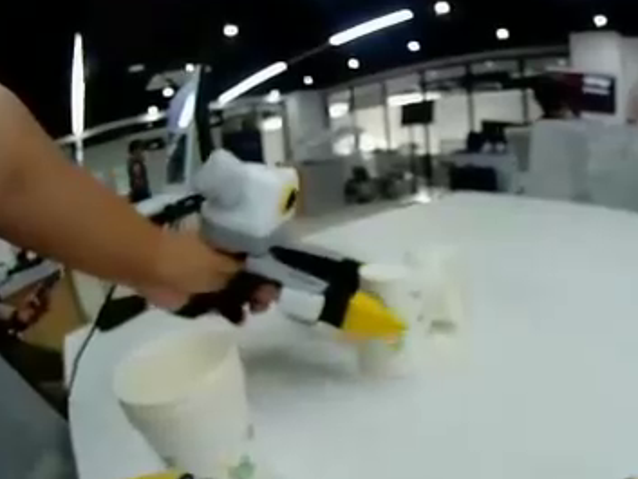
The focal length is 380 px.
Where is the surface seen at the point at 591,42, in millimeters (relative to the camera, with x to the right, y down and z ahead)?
(3258, -2833, 3587)

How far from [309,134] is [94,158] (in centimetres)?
382.7

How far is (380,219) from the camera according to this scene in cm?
93.7

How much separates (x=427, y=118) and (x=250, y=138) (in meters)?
2.98

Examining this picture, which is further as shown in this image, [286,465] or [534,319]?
[534,319]

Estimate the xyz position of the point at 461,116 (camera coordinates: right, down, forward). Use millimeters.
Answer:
(2166, -2057, 5643)

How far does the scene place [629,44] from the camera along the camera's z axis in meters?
3.21

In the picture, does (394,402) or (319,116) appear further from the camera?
(319,116)

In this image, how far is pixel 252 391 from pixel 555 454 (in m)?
0.25

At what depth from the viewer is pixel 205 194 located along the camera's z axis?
0.29m

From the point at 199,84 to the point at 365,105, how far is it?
5.77 metres

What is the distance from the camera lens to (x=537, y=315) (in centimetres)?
35.2

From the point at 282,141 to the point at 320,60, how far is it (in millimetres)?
1512

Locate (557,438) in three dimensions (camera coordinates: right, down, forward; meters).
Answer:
(0.152, 0.126, 0.187)

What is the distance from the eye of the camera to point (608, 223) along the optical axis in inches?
26.96

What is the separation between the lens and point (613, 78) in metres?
2.13

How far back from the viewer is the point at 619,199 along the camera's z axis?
2.663 feet

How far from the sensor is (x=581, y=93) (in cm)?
226.5

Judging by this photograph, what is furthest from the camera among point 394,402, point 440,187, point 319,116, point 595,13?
point 319,116

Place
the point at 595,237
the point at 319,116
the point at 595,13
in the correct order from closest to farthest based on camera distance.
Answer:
1. the point at 595,237
2. the point at 595,13
3. the point at 319,116

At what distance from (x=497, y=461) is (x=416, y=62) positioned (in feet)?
21.08

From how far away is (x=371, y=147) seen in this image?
6130 mm

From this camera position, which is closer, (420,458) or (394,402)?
(420,458)
